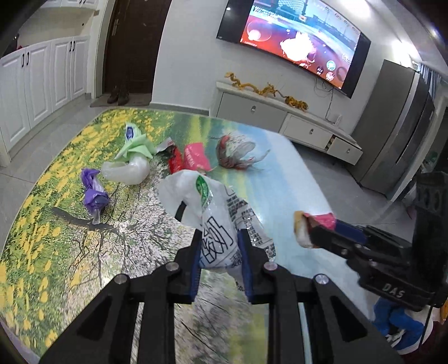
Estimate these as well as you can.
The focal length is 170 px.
For this image, determine the depth of the purple bag near x=94, y=193. Roughly is fine.
Answer: approximately 16 cm
Distance of the reddish wispy wrapper near x=238, y=155 from camera < 50 cm?
Answer: yep
Which one is closer to the lens, the white printed plastic bag near x=215, y=221 or the white TV cabinet near x=280, y=117, in this image?
Answer: the white printed plastic bag
Camera-to-spot at pixel x=355, y=100 range? Roughly is fine.
Answer: approximately 138 cm
the depth at the spot at pixel x=285, y=205? Roughly is fine.
Answer: approximately 27 cm
